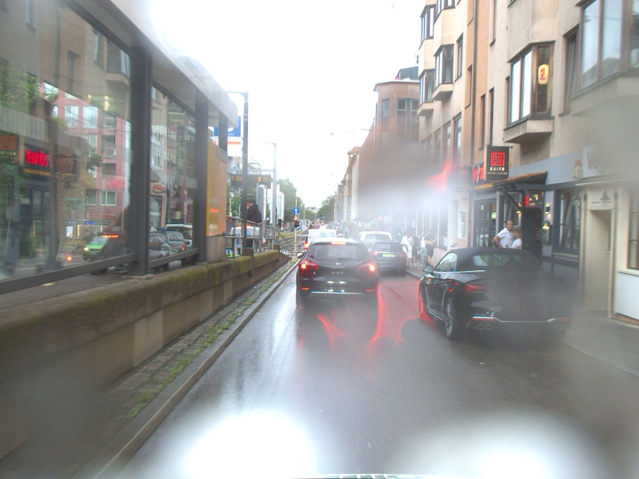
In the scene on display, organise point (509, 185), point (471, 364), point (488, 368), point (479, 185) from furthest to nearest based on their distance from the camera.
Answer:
point (479, 185) → point (509, 185) → point (471, 364) → point (488, 368)

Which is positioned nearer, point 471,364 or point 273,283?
point 471,364

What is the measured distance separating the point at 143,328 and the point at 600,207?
10.00 m

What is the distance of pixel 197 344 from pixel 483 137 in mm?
17158

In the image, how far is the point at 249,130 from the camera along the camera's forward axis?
16.8m

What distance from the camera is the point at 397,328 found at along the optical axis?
36.4ft

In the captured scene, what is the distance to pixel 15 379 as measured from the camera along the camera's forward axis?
3835 millimetres

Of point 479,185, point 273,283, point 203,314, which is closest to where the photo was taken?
point 203,314

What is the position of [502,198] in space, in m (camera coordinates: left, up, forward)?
(-5.88, 1.24, 20.57)

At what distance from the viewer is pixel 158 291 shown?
7.12m

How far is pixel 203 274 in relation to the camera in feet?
31.7

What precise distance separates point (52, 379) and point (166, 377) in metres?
1.89

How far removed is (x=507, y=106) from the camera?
20.4m

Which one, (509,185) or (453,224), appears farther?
(453,224)

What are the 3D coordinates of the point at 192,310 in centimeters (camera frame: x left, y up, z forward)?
(185, -99, 947)

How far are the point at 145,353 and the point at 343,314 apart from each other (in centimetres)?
654

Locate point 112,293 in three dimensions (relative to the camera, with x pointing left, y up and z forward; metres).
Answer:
(1.79, -0.44, 5.64)

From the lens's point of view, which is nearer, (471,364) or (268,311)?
(471,364)

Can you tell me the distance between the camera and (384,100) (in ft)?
234

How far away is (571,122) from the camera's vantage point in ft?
48.9

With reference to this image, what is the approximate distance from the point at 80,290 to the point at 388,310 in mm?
8112

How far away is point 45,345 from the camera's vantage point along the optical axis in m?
4.24

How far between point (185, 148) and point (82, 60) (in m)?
1.93
